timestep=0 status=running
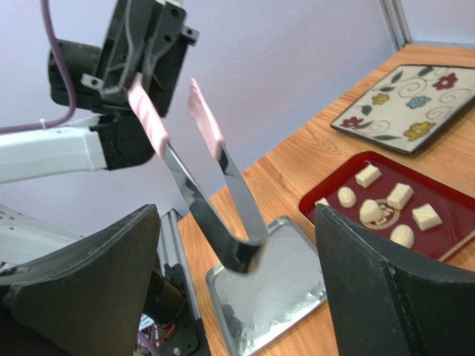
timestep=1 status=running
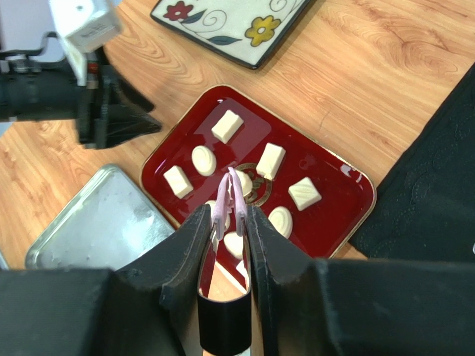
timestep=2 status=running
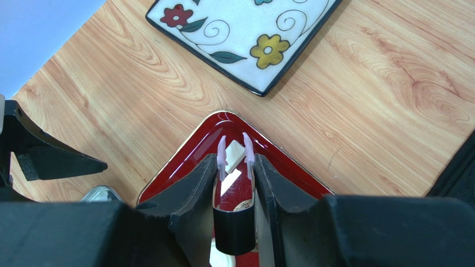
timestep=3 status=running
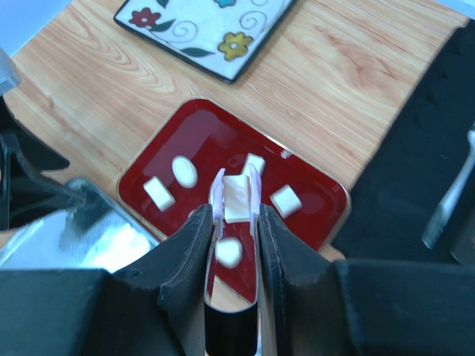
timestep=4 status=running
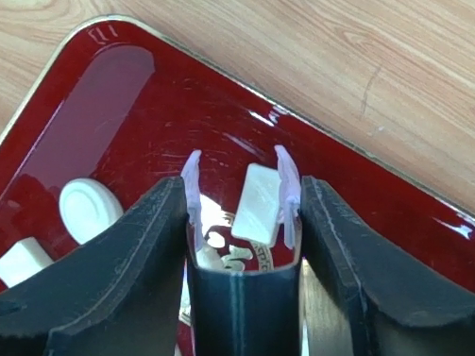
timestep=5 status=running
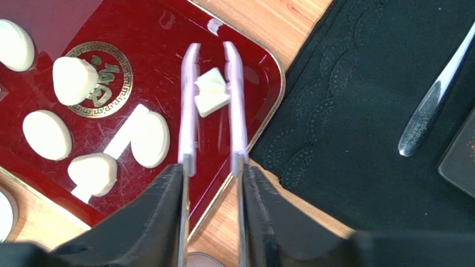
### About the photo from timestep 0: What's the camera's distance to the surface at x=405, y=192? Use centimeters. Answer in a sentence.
The camera sees the surface at x=405, y=192 at a depth of 45.4 cm.

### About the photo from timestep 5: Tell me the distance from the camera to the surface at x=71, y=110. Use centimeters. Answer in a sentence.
The image puts the surface at x=71, y=110 at a depth of 27.1 cm.

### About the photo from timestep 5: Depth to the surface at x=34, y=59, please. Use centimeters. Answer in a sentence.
From where the picture was taken, the surface at x=34, y=59 is about 27.0 cm away.

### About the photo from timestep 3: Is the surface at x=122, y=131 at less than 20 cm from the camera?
no

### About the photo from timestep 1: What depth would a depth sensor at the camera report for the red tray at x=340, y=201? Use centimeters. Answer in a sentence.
The red tray at x=340, y=201 is at a depth of 33.1 cm.

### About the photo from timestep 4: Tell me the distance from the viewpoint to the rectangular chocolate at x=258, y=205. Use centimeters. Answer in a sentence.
The distance between the lens and the rectangular chocolate at x=258, y=205 is 28.2 cm.

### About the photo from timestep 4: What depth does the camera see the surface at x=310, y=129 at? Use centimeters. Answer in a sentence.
The distance between the camera and the surface at x=310, y=129 comes out to 28.0 cm.

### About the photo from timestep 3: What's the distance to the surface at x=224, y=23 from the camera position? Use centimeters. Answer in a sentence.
The camera is separated from the surface at x=224, y=23 by 44.3 cm.

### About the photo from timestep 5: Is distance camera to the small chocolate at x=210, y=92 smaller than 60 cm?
yes

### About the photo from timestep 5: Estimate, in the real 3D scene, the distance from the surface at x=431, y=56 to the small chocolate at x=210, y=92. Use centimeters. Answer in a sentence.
The direct distance between the surface at x=431, y=56 and the small chocolate at x=210, y=92 works out to 15.7 cm.

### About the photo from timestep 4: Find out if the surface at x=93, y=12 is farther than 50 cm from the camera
no

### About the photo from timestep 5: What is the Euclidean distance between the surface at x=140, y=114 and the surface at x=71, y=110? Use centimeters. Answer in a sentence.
The surface at x=140, y=114 and the surface at x=71, y=110 are 5.0 cm apart.

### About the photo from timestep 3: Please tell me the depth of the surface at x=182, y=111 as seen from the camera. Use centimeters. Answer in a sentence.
The distance between the camera and the surface at x=182, y=111 comes out to 40.8 cm.

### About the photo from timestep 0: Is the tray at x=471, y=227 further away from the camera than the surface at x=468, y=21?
no

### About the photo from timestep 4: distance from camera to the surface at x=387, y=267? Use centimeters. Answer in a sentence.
The surface at x=387, y=267 lies at roughly 9.0 cm from the camera.

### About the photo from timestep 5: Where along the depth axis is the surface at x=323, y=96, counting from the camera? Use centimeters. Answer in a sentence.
The surface at x=323, y=96 appears at a camera distance of 27.8 cm.

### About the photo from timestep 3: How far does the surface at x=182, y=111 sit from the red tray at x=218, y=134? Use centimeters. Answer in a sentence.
As the crow flies, the red tray at x=218, y=134 to the surface at x=182, y=111 is 5.5 cm.

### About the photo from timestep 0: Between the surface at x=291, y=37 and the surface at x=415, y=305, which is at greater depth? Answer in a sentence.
Between the surface at x=415, y=305 and the surface at x=291, y=37, the one that lies farther from the camera is the surface at x=291, y=37.

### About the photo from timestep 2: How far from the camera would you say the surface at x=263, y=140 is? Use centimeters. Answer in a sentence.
In camera coordinates, the surface at x=263, y=140 has a depth of 26.9 cm.

